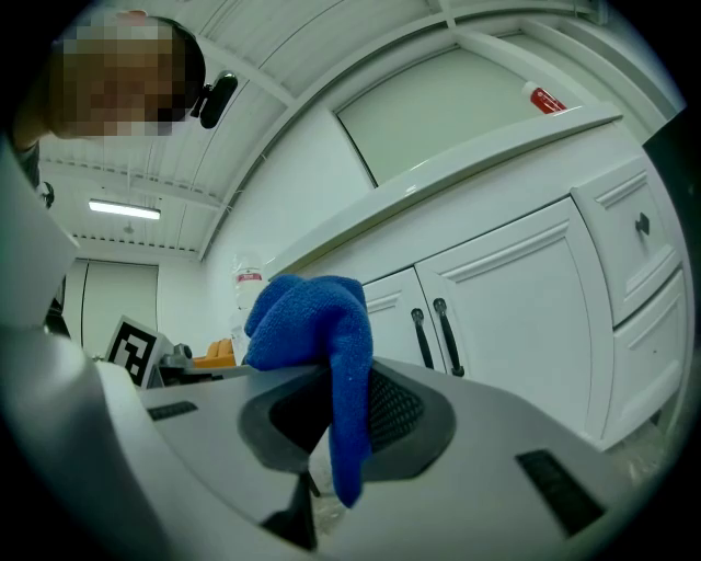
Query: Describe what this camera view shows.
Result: A fisheye view of a white room shows a gripper in the foreground with a blue cloth at its jaws. White cabinets with dark handles stand to the right under a counter. A person with a blurred face leans in at the upper left, below a white ceiling with a lit lamp.
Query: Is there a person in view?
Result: Yes, a person is partly visible at the upper left.
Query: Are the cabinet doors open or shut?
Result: The cabinet doors are shut.
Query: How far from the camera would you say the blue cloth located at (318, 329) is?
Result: Approximately 8.3 centimetres
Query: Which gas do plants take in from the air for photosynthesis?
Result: Carbon dioxide
